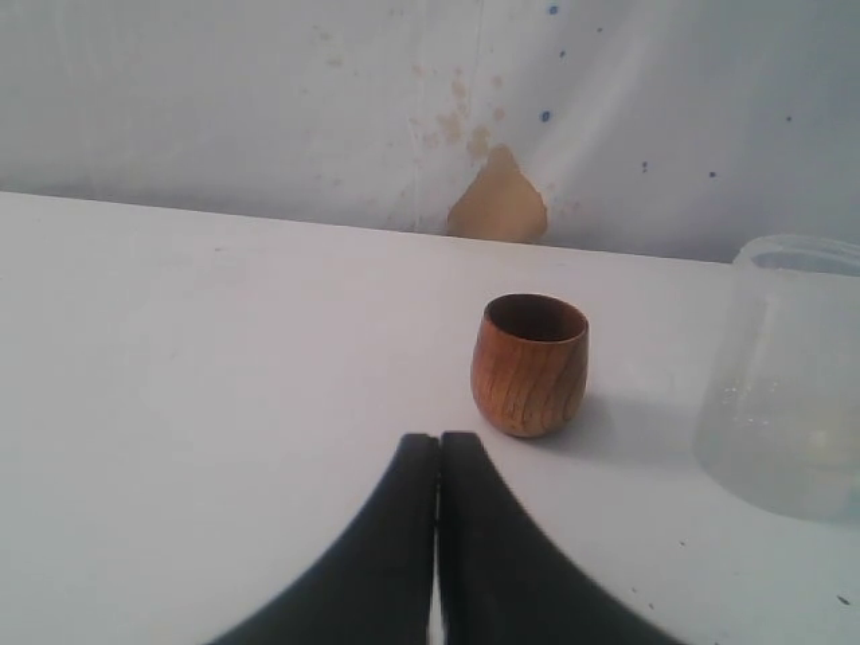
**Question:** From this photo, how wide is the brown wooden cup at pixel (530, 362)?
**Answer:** 7.0 centimetres.

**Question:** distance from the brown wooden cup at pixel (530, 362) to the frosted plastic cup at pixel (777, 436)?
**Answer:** 14.1 centimetres.

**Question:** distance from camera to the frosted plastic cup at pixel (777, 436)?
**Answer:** 37.2 centimetres.

